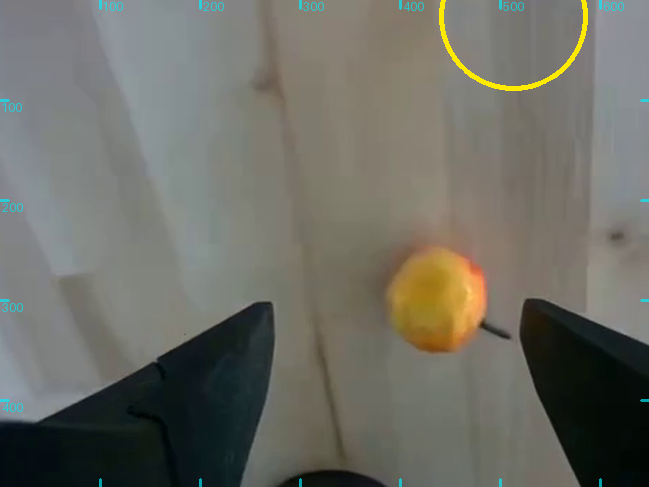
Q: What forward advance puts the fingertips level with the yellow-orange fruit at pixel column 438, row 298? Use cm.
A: 3.0 centimetres
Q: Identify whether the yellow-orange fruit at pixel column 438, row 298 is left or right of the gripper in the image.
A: right
